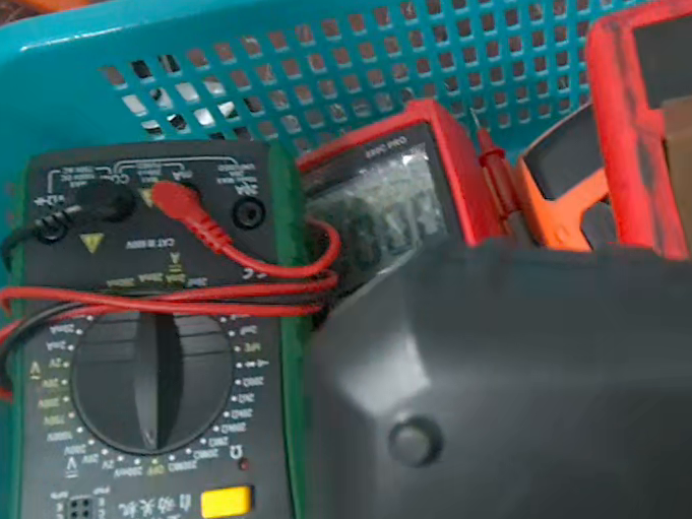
What's the camera's distance to point [342, 29]? A rough figure will do. -> From the viewpoint of this photo, point [342, 29] is 301 mm away.
If I'm looking through this camera, how far away is point [116, 39]? A rough figure will do. -> The range from the camera to point [116, 39] is 305 mm.
Distance from point [112, 381] to point [190, 145]? A rough figure will do. -> Measured point to point, point [190, 145] and point [112, 381] are 70 mm apart.
Please report the distance between the lens and point [29, 311]. A rough figure will do. -> The camera sees point [29, 311] at a depth of 242 mm.
What depth does the camera see point [112, 381] at? A rough figure will do. -> From the lens, point [112, 381] is about 231 mm away.
Report the depth value at point [90, 453]. A rough figure will do. -> The distance between the lens and point [90, 453] is 228 mm.
Less than 400 mm between the lens and point [203, 512]? Reply YES or NO. -> YES
Report the point-to-point distance between point [29, 311] and point [90, 453]. A rough figure will do. -> Taking depth into account, point [29, 311] and point [90, 453] are 44 mm apart.
